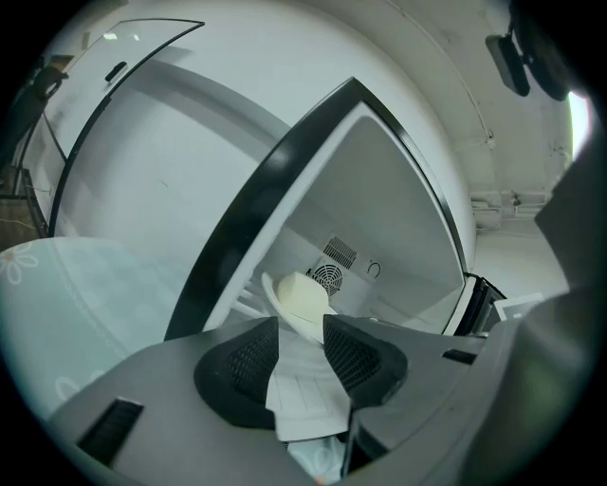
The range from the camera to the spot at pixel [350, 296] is 34.6 centimetres.
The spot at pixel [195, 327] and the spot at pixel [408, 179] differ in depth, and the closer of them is the spot at pixel [195, 327].
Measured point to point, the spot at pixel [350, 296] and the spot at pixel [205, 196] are 68.5 centimetres apart.
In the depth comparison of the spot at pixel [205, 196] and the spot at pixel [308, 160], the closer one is the spot at pixel [308, 160].
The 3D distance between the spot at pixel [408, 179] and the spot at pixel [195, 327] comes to 21.1 centimetres.
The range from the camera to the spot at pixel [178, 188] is 50.2 centimetres.
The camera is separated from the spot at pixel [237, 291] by 7.3 centimetres.
